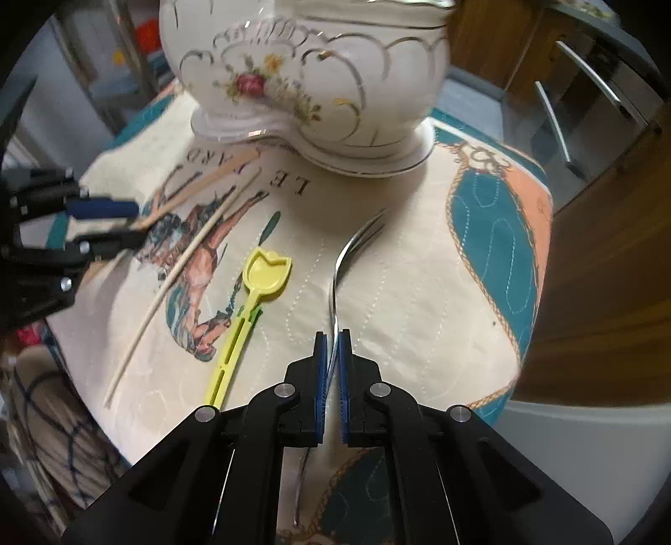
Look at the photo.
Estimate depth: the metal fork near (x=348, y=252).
approx. 14.3 cm
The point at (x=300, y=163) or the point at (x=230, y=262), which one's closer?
the point at (x=230, y=262)
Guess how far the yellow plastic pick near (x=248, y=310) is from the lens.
approx. 12.7 cm
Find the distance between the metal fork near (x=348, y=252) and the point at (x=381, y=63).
approx. 9.8 cm
